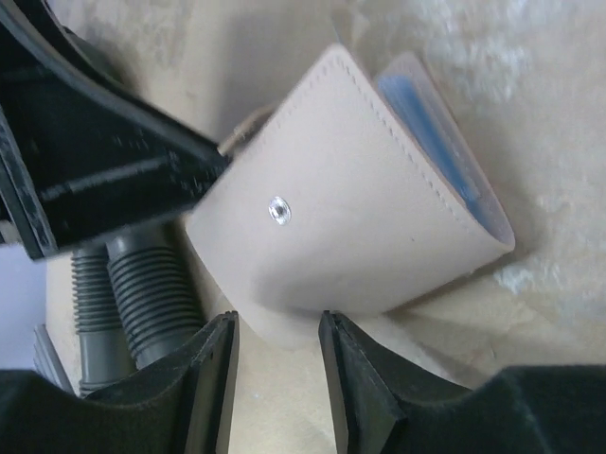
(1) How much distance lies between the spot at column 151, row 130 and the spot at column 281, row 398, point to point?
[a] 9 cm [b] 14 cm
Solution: b
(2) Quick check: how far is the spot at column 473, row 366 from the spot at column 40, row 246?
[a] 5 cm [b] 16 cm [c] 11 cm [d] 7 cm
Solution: b
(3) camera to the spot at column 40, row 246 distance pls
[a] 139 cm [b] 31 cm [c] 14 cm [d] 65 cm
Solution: c
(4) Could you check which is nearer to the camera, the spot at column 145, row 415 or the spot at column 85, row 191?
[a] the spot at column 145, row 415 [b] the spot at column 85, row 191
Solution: a
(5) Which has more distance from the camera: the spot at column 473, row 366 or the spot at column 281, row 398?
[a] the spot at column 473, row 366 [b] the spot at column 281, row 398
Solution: b
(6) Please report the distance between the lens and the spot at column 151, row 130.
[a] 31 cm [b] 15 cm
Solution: b
